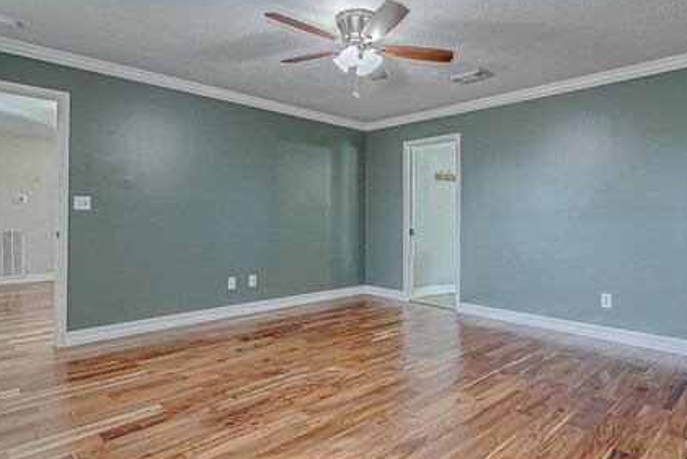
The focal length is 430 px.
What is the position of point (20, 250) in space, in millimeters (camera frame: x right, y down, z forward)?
(-5099, 298, 7460)

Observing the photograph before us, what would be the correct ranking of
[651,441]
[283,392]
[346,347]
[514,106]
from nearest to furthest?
[651,441] < [283,392] < [346,347] < [514,106]

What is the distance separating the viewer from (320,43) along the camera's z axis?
127 inches

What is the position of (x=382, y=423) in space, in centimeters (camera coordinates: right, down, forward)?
(23, 104, 240)

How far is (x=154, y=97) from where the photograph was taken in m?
4.34

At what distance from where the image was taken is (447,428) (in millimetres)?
2318

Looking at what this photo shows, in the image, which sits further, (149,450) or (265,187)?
(265,187)

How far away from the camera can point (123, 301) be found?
14.0 feet

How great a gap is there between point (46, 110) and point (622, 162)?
22.0ft

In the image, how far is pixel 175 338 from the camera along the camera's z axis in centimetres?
413

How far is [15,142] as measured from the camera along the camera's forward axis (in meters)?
7.42

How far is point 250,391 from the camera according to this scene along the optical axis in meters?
2.90

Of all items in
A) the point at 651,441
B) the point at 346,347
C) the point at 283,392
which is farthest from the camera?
the point at 346,347

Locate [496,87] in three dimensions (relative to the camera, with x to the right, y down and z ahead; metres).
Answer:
(1.60, -1.47, 4.19)

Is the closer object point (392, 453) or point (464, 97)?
point (392, 453)

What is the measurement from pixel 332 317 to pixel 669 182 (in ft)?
11.4

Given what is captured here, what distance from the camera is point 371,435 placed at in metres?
2.29

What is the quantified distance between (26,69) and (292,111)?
2541mm

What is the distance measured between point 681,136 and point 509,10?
6.62 feet

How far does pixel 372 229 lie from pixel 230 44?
336cm

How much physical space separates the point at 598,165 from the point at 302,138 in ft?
11.2

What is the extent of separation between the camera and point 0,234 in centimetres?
731
